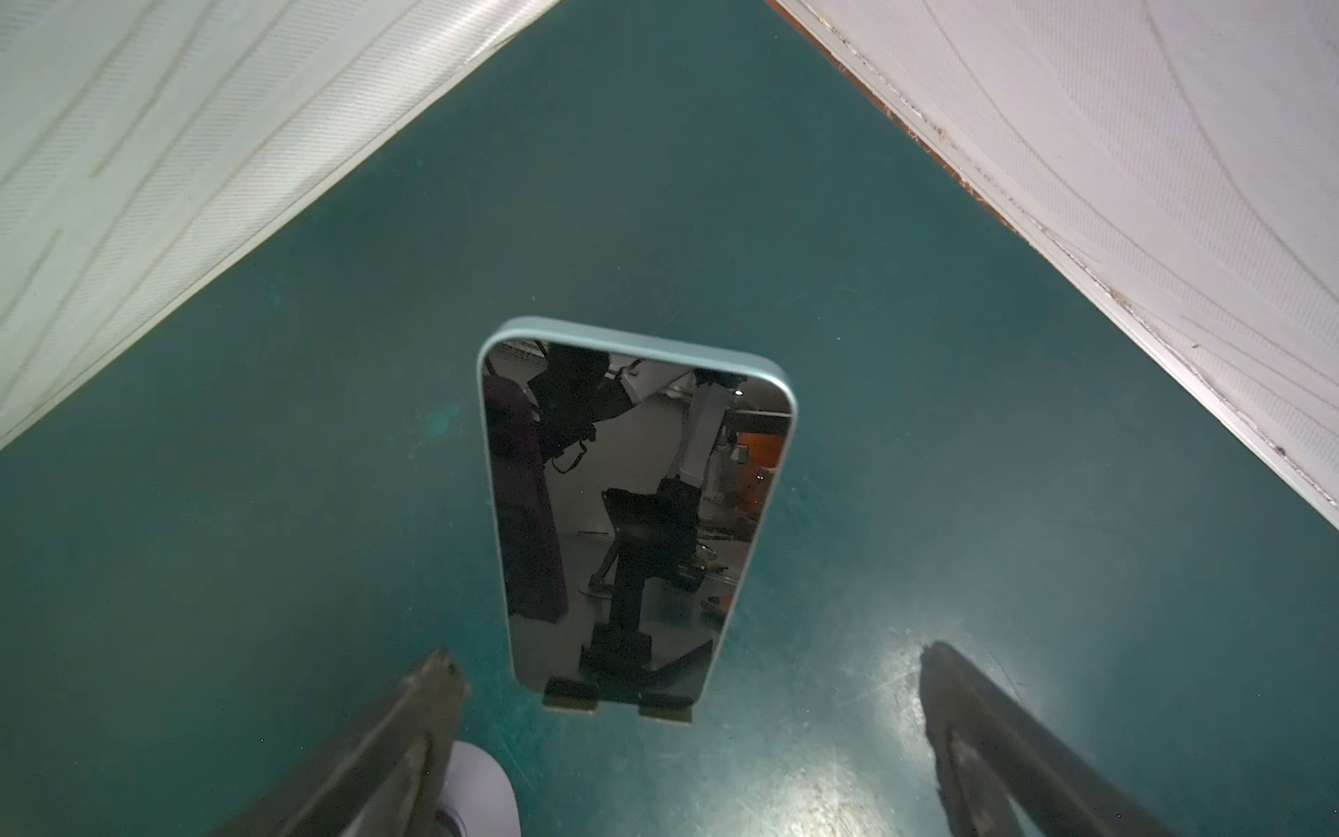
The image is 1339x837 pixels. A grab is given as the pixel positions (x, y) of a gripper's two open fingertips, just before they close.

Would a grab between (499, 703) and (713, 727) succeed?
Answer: No

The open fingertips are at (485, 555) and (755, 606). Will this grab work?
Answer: Yes

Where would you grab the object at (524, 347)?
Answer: [[475, 478], [778, 550]]

